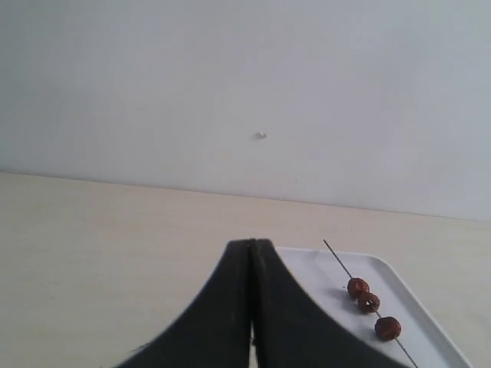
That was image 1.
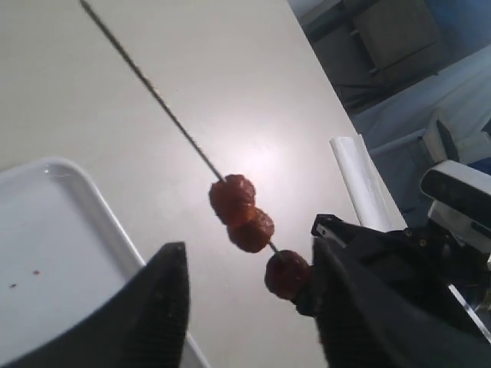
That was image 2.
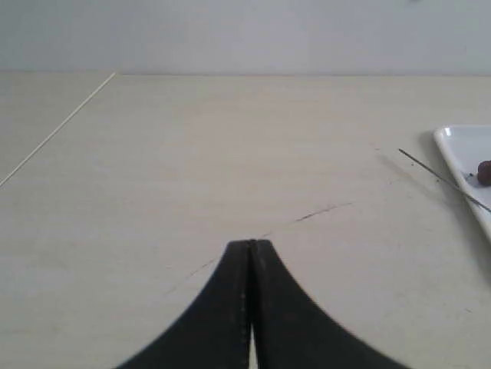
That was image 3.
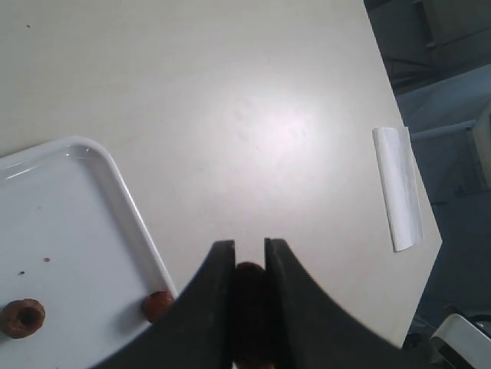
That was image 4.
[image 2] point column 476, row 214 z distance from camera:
0.237 metres.
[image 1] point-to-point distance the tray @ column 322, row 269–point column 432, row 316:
0.148 metres.
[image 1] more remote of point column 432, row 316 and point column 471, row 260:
Point column 471, row 260.
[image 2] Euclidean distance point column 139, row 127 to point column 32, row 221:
0.152 metres.
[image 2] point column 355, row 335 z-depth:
0.090 metres.
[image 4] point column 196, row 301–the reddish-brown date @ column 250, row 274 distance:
0.034 metres.
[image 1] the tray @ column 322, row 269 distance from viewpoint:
0.543 metres.
